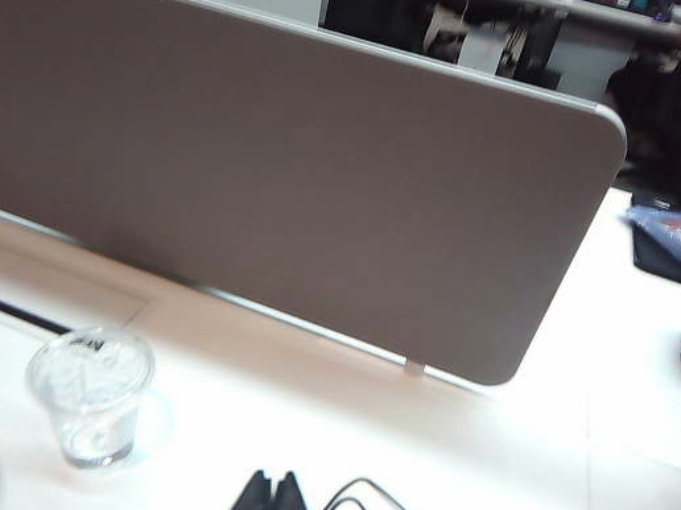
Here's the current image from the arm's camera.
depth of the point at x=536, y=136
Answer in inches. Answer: That's 19.3 inches.
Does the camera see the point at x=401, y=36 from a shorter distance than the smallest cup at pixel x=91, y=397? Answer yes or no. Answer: No.
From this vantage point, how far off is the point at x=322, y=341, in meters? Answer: The depth is 0.708 meters.
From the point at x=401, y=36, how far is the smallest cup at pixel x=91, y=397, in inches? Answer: roughly 101.8 inches
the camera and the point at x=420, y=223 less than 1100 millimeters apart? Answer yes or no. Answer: Yes.
